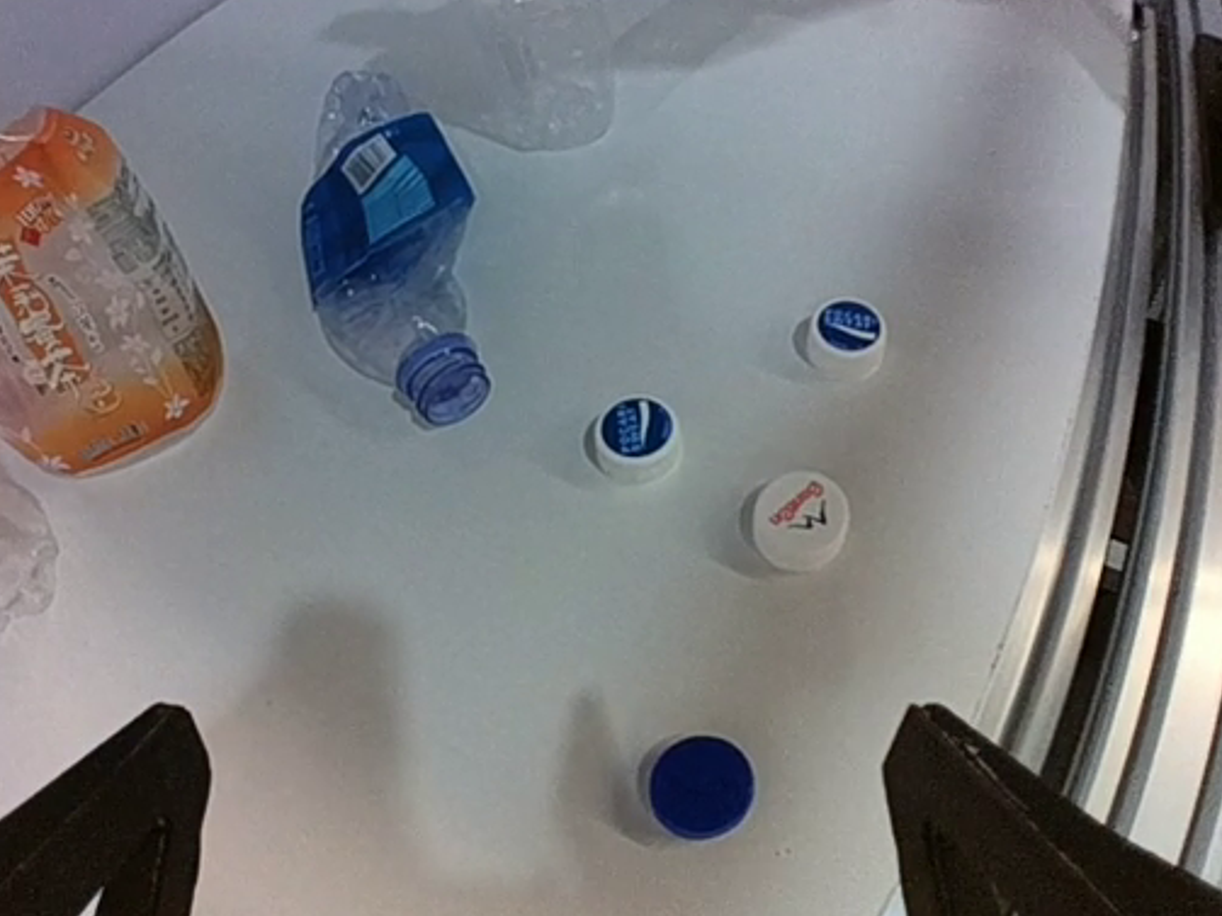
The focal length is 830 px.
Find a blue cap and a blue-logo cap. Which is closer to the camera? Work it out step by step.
Blue cap: pixel (703, 776), depth: about 21.0 cm
Blue-logo cap: pixel (637, 426), depth: about 28.2 cm
Comparison: 21.0 < 28.2
Answer: blue cap
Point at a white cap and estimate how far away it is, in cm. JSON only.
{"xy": [800, 521], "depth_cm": 25.1}
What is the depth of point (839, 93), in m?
0.412
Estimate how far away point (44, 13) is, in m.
0.535
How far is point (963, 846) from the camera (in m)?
0.073
